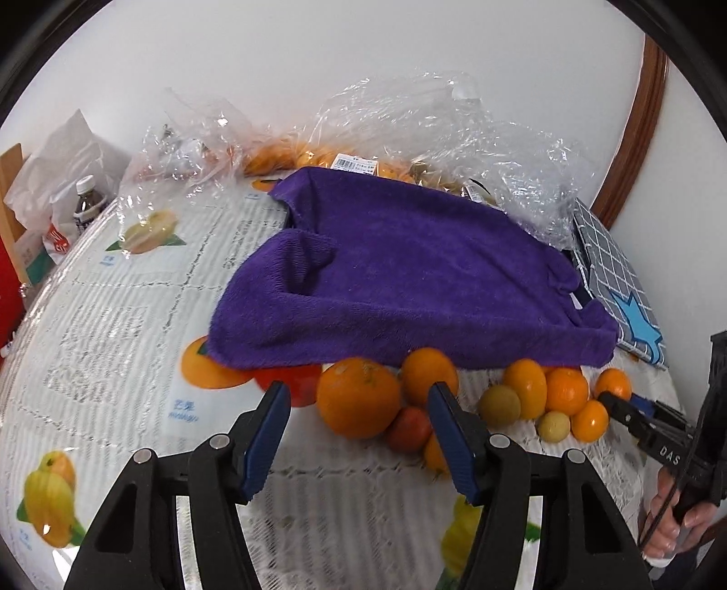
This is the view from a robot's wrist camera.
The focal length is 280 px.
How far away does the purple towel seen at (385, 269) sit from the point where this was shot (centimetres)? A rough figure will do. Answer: The depth is 23 centimetres.
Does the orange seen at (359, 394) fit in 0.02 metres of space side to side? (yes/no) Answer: no
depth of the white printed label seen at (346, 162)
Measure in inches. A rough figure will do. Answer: I'd say 13 inches.
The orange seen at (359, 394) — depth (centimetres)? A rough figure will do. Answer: The camera is 12 centimetres from the orange seen at (359, 394).
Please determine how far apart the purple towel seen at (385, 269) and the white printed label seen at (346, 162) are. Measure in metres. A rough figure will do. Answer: My estimate is 0.20 metres.
